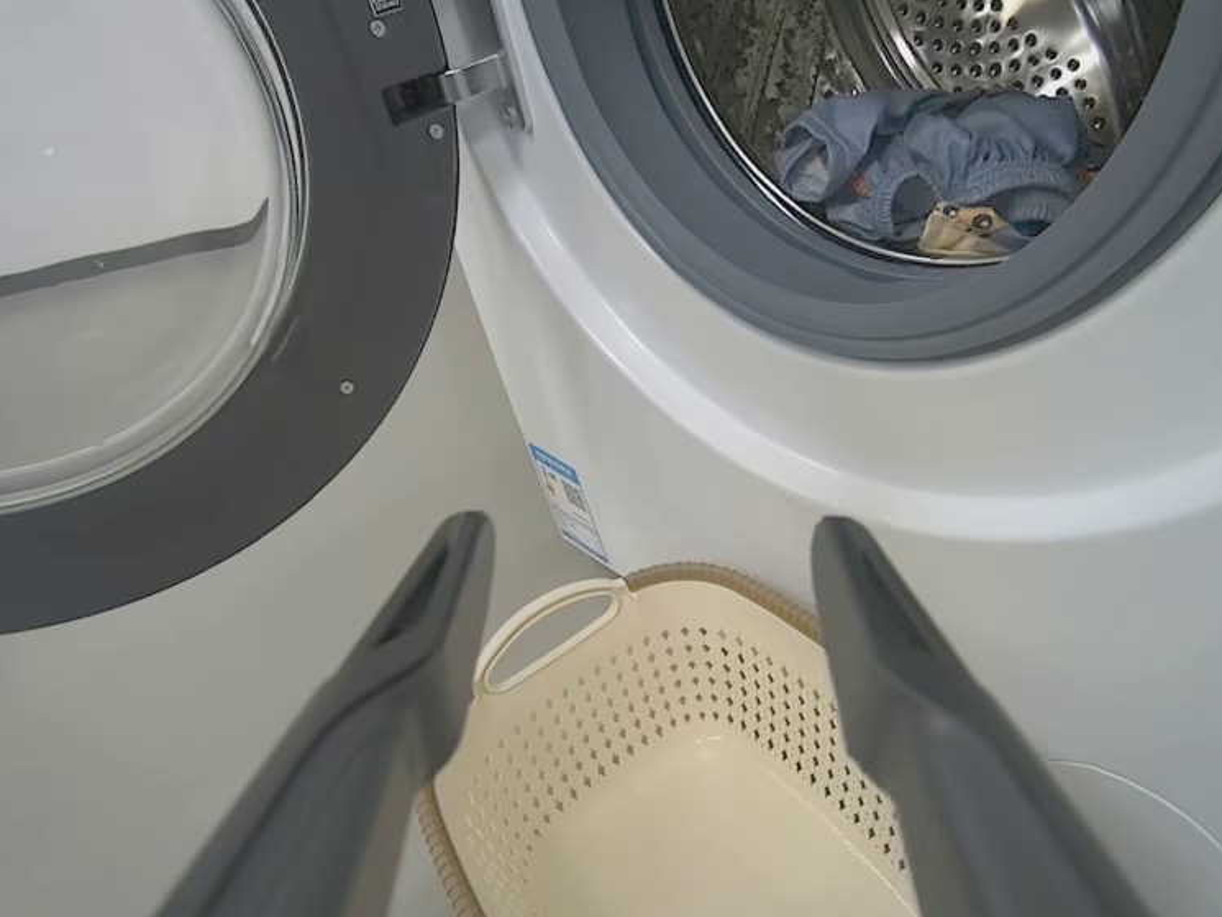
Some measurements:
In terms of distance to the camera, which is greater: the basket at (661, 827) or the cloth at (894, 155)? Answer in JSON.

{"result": "basket"}

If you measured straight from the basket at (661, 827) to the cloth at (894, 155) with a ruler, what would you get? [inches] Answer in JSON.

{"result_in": 16.7}

